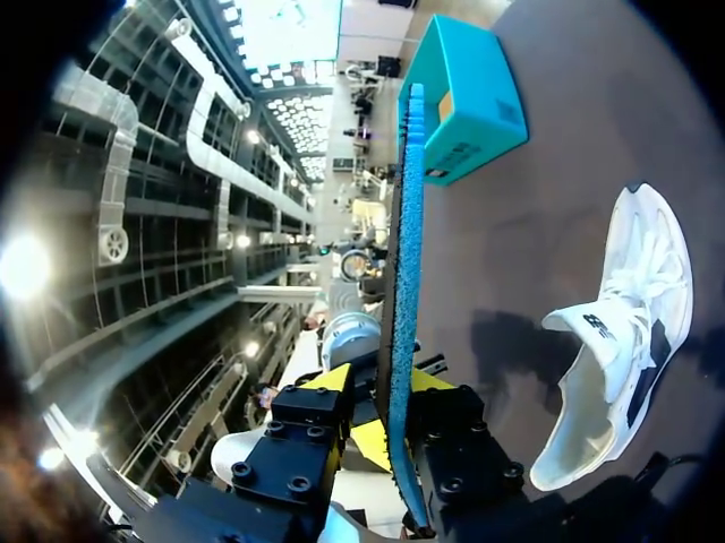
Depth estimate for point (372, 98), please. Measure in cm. Around 565.6 centimeters.
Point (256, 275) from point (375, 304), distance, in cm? About 577.0 centimeters.
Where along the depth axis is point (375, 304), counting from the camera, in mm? I'd estimate 2898 millimeters.
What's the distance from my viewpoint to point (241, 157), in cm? Roughly 567.0 centimeters from the viewpoint.
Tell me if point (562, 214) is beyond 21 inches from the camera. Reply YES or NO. NO.
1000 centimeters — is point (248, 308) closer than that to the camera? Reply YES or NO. YES.
